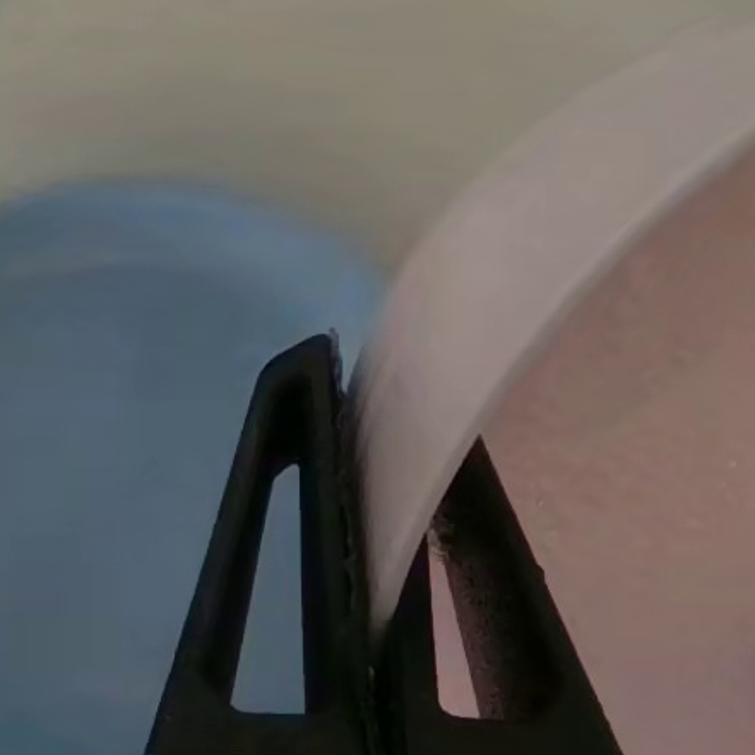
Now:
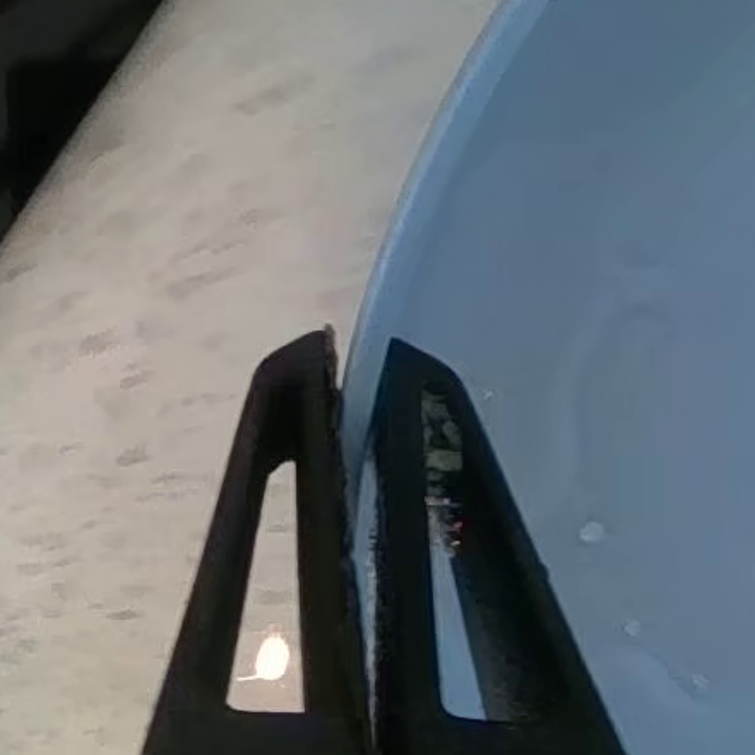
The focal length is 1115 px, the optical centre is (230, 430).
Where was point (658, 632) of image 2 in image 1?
[70, 585]
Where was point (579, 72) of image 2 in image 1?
out of view
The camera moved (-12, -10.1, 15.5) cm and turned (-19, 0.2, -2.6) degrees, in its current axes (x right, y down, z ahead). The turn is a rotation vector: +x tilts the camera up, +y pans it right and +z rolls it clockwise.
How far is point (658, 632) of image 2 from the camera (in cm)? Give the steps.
Match in image 1: (70, 585)
Lens distortion: small
With the camera's turn undone = (70, 585) rotated by (19, -0.2, 2.6) degrees = (66, 204)
Shift in x = 66 − 658 = -592 px
Pixels from centre = 66 − 230 = -164 px
Depth = (focal length × move right − pixels from centre × move ahead) / shift = (1115 × (-12) − (-164) × 15.5) / (-592) = (-13380 − (-2542)) / (-592) = -10838 / (-592) = 18.3 cm
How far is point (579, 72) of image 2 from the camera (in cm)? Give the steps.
Match in image 1: out of view, so can't triangulate
Estimated depth ≈ 13.7 cm
